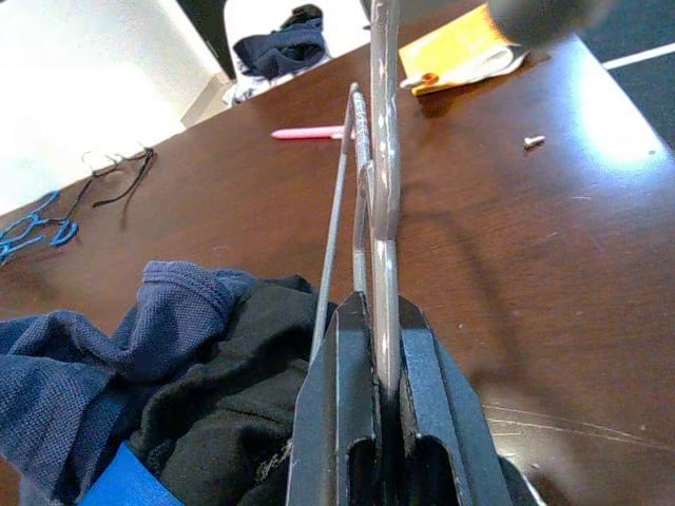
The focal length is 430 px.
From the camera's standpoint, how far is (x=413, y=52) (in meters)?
0.479

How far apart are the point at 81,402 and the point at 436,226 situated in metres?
0.225

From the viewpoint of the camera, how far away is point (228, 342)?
0.195m

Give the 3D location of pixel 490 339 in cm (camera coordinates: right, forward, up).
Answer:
(8.0, 21.8, -4.9)

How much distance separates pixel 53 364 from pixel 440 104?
1.164 ft

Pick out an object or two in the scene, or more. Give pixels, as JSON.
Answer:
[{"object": "grey hanger", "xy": [379, 158]}]

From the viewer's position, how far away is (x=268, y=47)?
86.7 cm

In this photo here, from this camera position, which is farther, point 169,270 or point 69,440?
point 169,270

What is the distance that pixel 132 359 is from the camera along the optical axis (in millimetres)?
182

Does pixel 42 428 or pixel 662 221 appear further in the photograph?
pixel 662 221

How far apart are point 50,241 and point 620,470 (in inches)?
30.40

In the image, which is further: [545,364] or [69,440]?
[545,364]

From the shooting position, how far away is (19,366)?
167 millimetres

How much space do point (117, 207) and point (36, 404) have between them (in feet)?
1.723

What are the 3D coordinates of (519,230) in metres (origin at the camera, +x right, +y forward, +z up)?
(0.112, 0.256, 0.010)

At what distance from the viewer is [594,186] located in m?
0.252

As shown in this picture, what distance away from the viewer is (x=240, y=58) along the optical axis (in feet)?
3.024

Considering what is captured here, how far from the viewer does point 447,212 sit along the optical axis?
29.2cm
